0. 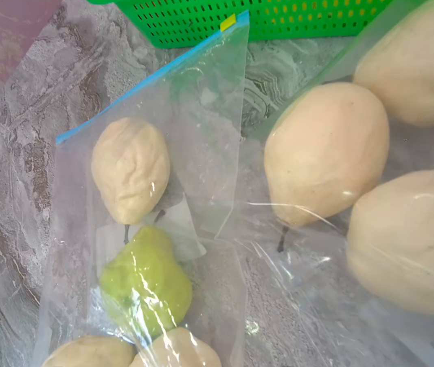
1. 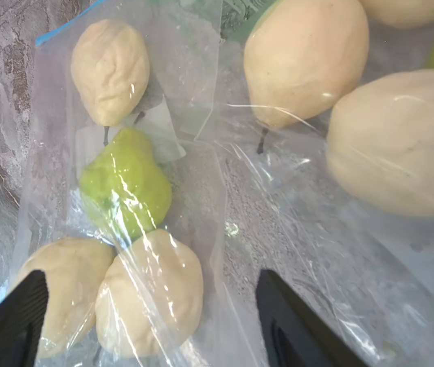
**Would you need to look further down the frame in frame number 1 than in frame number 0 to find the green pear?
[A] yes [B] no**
B

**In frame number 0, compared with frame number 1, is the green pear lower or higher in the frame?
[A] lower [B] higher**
A

